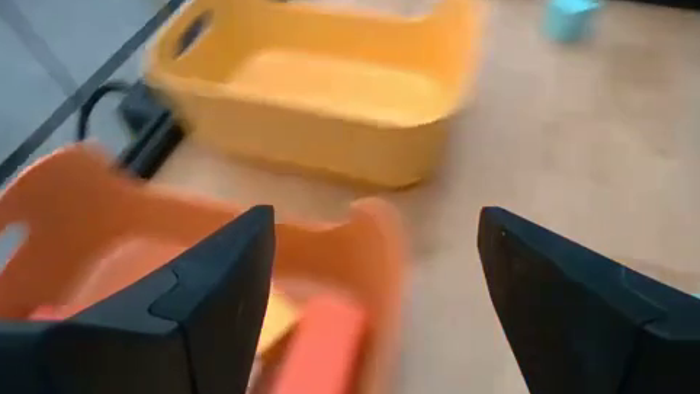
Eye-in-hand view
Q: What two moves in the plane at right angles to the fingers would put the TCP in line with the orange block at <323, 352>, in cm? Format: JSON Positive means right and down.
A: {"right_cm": -1.6, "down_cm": 10.8}
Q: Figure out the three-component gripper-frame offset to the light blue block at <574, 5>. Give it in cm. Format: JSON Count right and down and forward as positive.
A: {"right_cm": 18.8, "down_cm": -3.8, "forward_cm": 31.3}
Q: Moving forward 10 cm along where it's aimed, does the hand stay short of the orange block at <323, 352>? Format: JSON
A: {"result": false}
